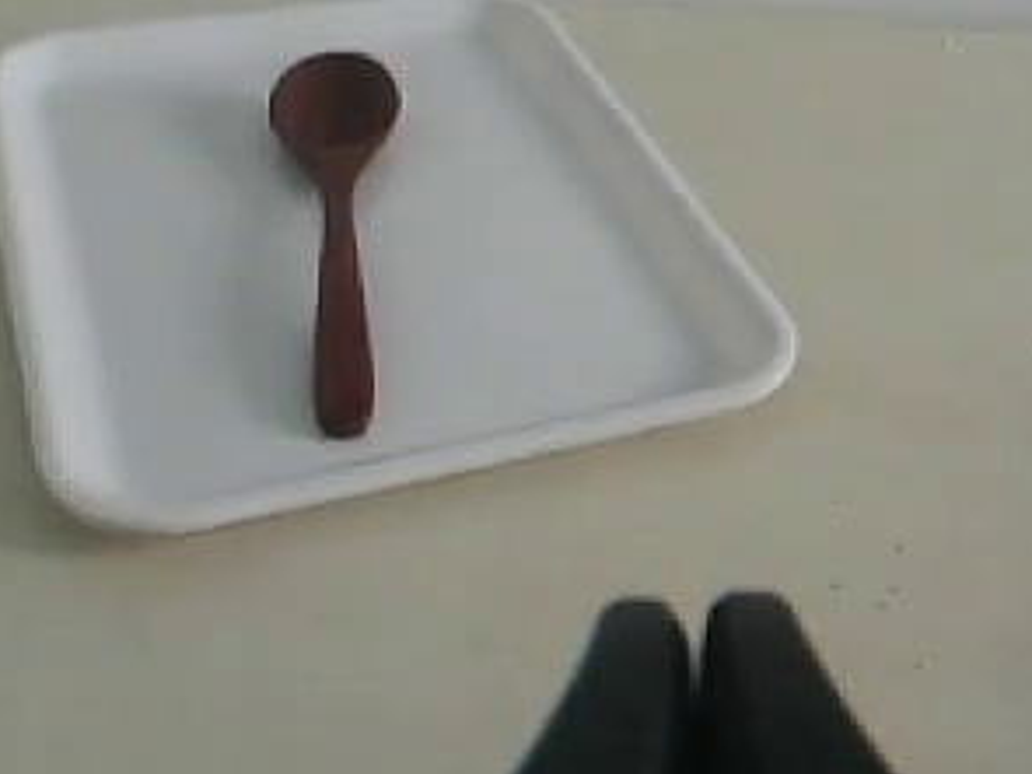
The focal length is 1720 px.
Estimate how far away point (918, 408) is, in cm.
47.5
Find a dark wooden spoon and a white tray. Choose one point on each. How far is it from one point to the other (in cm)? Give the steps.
Dark wooden spoon: pixel (334, 106), depth ≈ 56.4 cm
White tray: pixel (557, 295), depth ≈ 50.5 cm
Gap across the image ≈ 9.9 cm
Depth gap = 56.4 − 50.5 = 5.9 cm
Straight-line distance = √(gap across the image² + depth gap²) = √(9.9² + 5.9²) = 11.5 cm
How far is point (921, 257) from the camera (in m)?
0.542
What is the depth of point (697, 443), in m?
0.455
